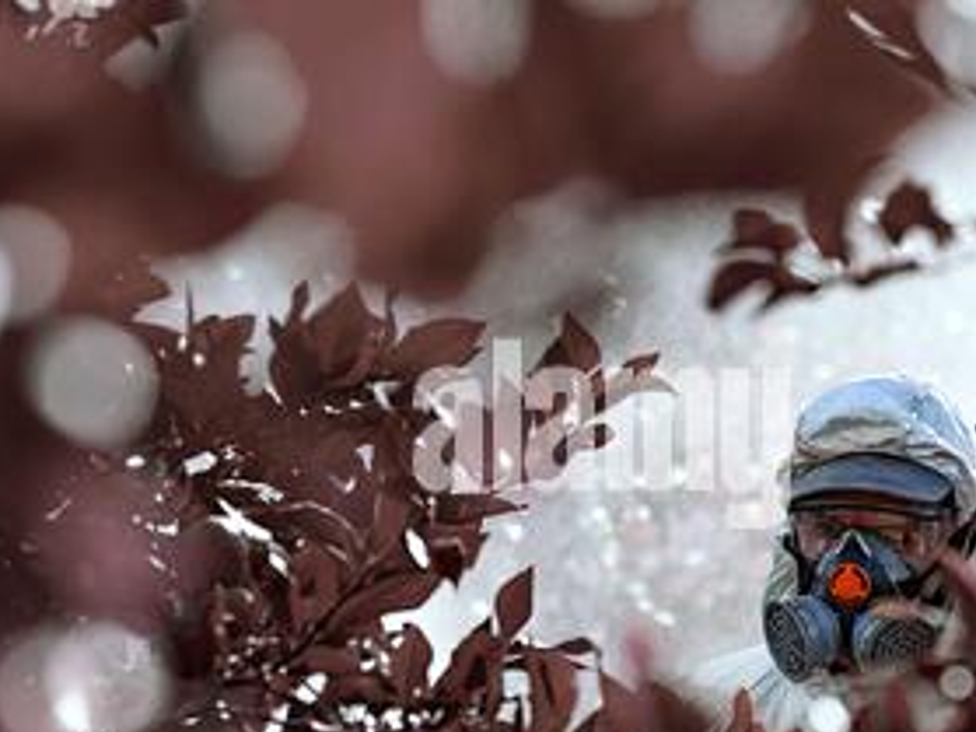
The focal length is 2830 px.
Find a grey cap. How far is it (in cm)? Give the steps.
Pixel: (876, 481)
Endpoints: (795, 478), (953, 488)
Apparent span = sqrt((953 - 795)^2 + (488 - 478)^2) = 158 px
Real span ≈ 15.7 cm
Depth = focal length * real span / apparent span = 2830 * 15.7 / 158 = 281.2 cm
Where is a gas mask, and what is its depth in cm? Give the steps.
Pixel: (851, 611)
Endpoints: (767, 639), (925, 579)
Apparent span = sqrt((925 - 767)^2 + (639 - 579)^2) = 169 px
Real span ≈ 16.8 cm
Depth = focal length * real span / apparent span = 2830 * 16.8 / 169 = 281.3 cm
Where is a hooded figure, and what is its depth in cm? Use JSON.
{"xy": [862, 579], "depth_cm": 283.7}
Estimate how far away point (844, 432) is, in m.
2.85
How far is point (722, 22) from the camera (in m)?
1.58
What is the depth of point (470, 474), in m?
2.16
